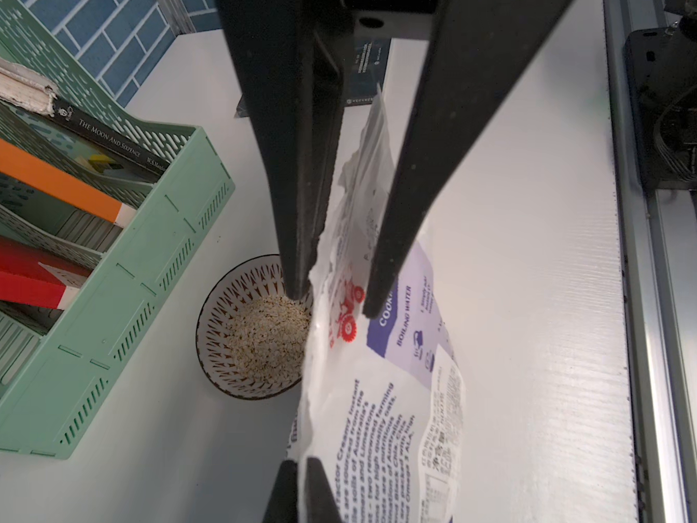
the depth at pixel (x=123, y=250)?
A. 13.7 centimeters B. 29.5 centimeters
B
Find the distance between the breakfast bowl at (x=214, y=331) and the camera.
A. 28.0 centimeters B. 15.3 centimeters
A
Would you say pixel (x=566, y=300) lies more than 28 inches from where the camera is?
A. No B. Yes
A
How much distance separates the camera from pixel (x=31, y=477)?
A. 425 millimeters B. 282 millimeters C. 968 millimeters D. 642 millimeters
B
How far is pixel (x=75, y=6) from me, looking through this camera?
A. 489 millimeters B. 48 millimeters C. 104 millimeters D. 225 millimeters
A
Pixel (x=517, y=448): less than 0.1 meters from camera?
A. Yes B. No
B
